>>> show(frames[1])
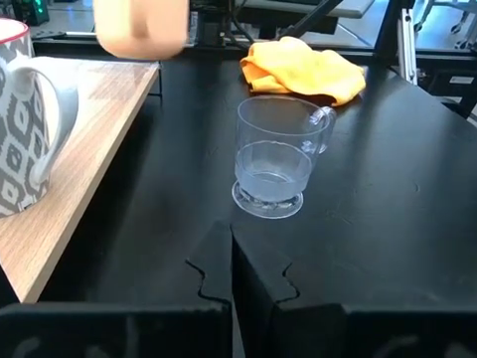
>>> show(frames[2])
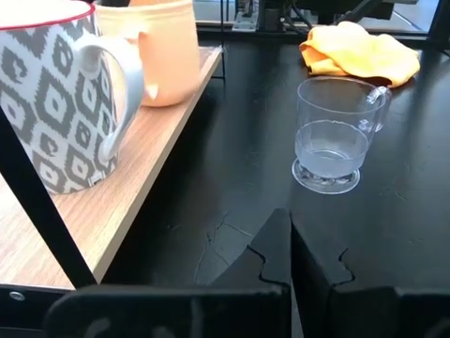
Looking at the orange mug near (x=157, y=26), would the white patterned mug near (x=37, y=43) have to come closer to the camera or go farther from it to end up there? farther
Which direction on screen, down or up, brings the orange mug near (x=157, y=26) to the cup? down
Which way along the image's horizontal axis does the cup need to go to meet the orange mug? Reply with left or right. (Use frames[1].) left
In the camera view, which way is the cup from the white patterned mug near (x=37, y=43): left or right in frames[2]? right
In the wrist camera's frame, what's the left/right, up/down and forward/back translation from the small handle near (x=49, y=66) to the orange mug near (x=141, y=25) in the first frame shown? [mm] 33 mm right, then 66 mm up, then 90 mm forward
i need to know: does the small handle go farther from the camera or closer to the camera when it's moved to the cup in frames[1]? farther
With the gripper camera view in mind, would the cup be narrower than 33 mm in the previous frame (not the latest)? no
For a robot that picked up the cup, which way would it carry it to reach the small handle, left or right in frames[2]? left
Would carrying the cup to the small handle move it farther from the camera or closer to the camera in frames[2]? closer
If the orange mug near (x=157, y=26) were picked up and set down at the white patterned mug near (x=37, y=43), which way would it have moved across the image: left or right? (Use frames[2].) left
